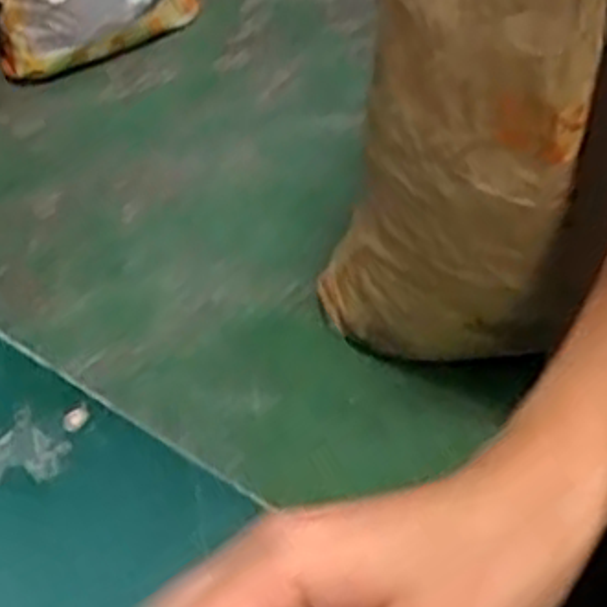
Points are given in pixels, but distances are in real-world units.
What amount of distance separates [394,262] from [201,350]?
1.080 ft

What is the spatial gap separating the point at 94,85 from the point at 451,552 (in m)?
1.65

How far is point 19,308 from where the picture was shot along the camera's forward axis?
1482mm

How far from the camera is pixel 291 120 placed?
1.73m

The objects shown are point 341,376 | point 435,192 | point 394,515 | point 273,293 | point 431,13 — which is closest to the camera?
point 394,515

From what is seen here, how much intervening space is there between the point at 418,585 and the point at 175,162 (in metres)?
1.45

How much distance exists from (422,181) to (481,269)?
0.12m

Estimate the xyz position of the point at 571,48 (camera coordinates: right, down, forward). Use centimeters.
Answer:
(20.4, -19.6, 87.2)

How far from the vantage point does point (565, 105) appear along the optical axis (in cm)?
92.4

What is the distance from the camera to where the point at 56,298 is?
1.50 metres

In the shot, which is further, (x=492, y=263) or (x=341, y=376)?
(x=341, y=376)

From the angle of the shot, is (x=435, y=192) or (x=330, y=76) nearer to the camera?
(x=435, y=192)

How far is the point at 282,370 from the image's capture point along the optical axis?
1.37 m

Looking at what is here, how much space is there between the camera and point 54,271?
5.014 feet

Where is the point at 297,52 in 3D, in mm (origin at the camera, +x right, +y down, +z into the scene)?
(-12, -421, 1855)

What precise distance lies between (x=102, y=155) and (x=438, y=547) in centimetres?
148.7

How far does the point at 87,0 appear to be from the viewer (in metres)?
1.78

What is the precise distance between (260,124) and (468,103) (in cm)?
80.6

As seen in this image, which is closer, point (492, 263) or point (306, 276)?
point (492, 263)

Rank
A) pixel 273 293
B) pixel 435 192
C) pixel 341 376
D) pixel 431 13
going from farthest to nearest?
pixel 273 293, pixel 341 376, pixel 435 192, pixel 431 13

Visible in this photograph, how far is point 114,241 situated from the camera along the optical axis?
157.2 centimetres

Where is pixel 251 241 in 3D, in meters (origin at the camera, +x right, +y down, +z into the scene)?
(-0.074, -0.087, 1.554)

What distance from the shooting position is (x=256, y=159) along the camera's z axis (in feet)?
5.48
